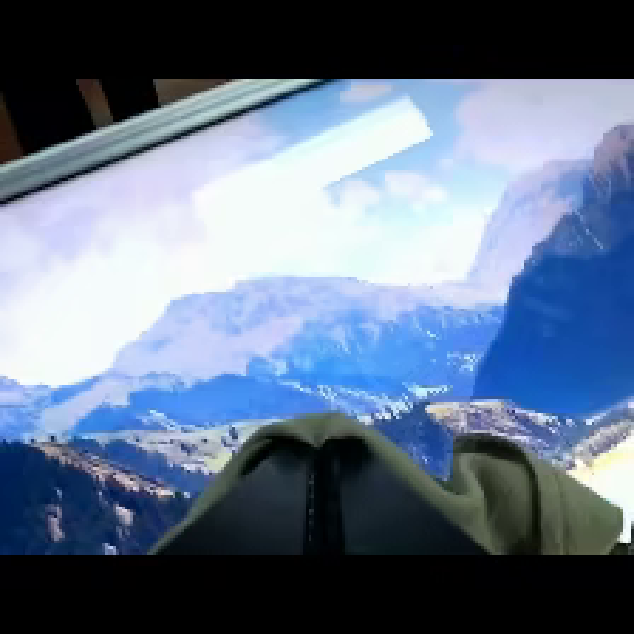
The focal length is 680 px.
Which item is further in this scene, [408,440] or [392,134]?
[392,134]

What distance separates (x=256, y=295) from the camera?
789 millimetres

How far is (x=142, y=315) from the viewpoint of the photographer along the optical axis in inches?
30.81

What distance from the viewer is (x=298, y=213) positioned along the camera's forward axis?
0.860 meters

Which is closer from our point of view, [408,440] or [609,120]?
[408,440]

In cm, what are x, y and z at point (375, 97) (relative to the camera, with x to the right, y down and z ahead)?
(10.5, -34.3, 99.2)

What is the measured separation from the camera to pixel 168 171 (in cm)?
93.1

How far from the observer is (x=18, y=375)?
75.3cm

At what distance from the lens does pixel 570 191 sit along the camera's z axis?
848 mm

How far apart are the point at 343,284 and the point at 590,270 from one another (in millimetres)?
281

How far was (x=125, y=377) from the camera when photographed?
0.737 metres

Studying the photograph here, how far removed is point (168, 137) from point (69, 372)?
39.7 cm

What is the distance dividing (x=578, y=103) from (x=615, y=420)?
19.80 inches

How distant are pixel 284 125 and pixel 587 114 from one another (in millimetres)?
420

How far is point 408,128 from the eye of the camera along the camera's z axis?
943mm

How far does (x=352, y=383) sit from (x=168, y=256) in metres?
0.288

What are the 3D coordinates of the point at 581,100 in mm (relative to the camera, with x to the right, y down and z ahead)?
(391, -325, 953)

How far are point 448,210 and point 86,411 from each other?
49.0 centimetres

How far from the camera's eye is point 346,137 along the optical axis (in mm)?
943

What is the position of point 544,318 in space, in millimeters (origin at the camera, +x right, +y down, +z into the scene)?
(264, -15, 741)
